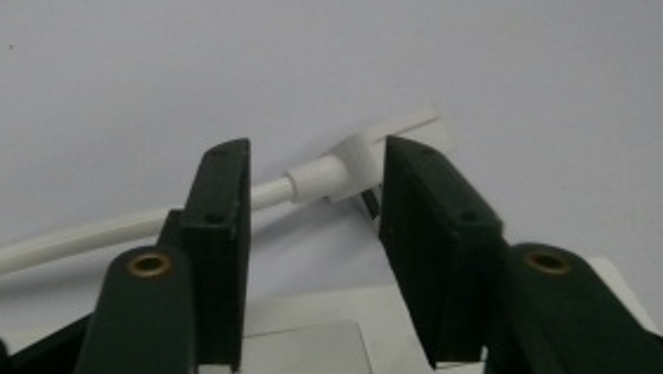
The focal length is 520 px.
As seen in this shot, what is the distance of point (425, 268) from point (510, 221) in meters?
0.110

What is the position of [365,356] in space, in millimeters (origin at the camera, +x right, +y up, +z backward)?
(7, -39, -122)

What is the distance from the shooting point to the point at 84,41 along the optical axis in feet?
0.667

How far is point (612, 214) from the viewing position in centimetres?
20.1

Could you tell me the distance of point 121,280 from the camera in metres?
0.065

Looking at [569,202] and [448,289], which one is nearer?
[448,289]

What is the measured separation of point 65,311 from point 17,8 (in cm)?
14.9

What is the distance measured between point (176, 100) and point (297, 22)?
76 millimetres

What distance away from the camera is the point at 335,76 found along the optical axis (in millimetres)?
219

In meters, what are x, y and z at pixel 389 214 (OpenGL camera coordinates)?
(0.011, -0.005, -0.108)

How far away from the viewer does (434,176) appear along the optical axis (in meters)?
0.092

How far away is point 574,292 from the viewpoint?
70mm

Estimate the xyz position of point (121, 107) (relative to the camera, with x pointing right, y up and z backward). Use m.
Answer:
(-0.080, 0.030, -0.186)

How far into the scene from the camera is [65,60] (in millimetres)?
194

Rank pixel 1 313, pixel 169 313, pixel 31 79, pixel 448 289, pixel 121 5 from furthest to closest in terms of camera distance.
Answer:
pixel 121 5 → pixel 31 79 → pixel 1 313 → pixel 448 289 → pixel 169 313

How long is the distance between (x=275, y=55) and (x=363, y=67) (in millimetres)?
39

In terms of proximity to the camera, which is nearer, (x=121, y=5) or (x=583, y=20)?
(x=121, y=5)

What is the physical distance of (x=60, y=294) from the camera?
14.0cm

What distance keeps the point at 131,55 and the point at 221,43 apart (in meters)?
0.039

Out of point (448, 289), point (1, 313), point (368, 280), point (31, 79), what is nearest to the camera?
point (448, 289)

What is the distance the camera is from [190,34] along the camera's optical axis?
0.219 metres

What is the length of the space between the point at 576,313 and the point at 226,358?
0.048 m

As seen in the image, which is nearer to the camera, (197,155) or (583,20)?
(197,155)
